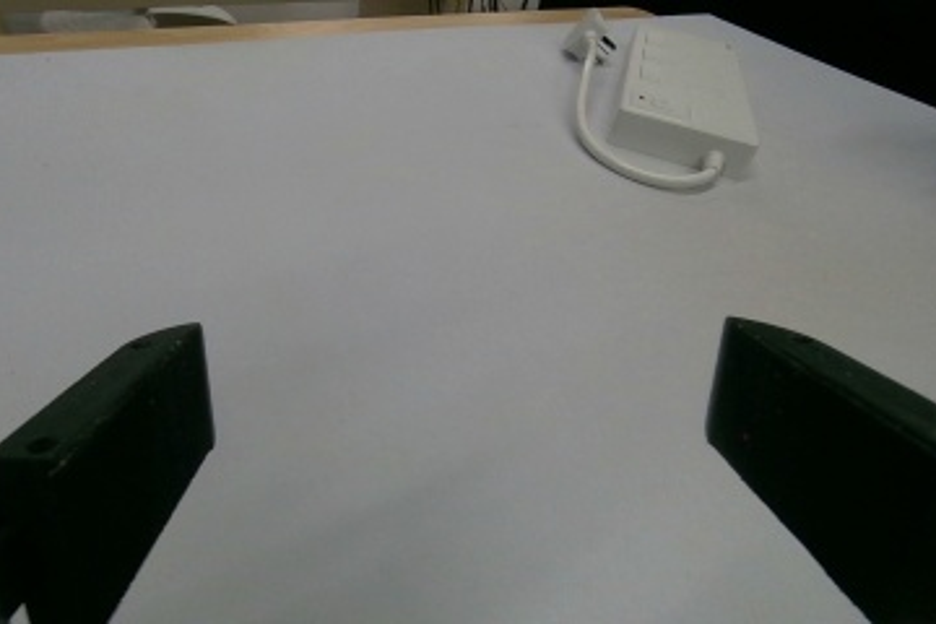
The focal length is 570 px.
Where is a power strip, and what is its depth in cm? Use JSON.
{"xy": [685, 110], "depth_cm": 36.1}
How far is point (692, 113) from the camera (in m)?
0.361
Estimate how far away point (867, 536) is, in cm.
6.6
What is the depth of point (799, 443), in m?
0.074
